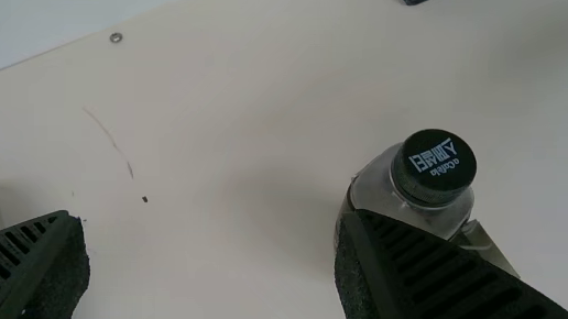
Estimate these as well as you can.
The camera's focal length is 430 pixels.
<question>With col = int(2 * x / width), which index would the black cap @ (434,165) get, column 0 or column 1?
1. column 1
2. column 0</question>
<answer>1</answer>
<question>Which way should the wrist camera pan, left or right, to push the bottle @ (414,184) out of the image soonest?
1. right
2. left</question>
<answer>2</answer>
